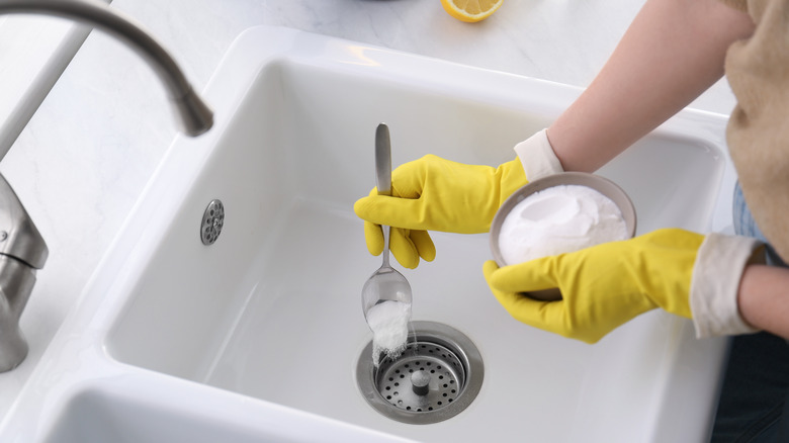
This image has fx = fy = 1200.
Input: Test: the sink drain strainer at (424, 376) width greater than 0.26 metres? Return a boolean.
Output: False
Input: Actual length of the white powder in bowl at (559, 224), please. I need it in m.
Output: 0.101 metres.
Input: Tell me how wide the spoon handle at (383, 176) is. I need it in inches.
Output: 0.5 inches.
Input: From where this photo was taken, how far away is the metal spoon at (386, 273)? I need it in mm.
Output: 1146 millimetres.
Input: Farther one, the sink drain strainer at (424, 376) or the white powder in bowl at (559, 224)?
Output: The sink drain strainer.
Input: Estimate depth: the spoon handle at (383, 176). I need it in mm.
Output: 1063 millimetres.
